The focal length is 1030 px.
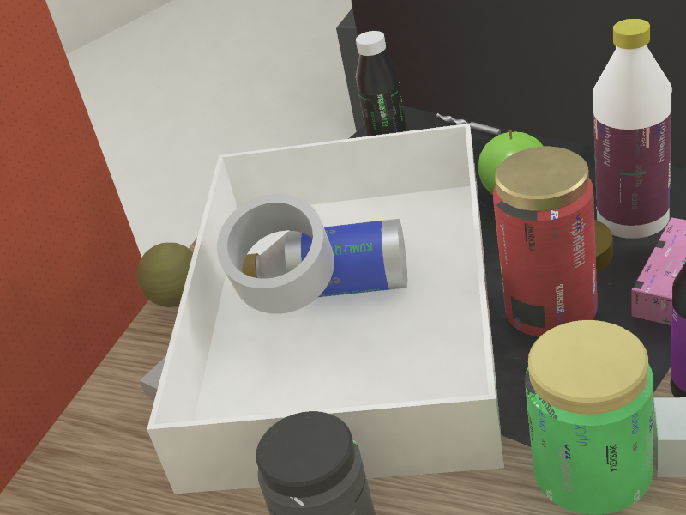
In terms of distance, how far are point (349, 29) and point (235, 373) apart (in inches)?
70.63

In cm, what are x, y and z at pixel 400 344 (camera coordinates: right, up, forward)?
(5.0, -7.6, 90.5)

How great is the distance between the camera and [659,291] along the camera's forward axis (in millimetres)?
859

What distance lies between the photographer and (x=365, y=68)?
1.088 metres

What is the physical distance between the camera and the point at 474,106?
1.461 meters

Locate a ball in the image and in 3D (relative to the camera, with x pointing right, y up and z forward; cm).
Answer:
[164, 273], at (-16.7, -1.5, 96.7)

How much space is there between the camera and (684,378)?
78.3 cm

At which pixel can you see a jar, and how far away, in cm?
(312, 468), 67.4 cm

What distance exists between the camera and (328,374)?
89.1cm

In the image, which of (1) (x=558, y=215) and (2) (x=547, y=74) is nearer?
(1) (x=558, y=215)

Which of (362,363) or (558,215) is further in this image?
(362,363)

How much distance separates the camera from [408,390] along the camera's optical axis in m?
0.859

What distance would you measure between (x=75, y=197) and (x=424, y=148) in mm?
477

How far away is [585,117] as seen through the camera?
1405 millimetres

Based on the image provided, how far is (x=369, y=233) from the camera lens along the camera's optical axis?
36.77 inches

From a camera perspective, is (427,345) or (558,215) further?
(427,345)

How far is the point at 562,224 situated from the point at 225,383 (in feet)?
1.057

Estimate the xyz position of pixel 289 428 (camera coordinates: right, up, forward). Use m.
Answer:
(-0.037, -0.117, 0.706)

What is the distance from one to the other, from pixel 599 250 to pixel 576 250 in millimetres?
119

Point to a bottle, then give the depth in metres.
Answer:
[632,136], 0.900 metres
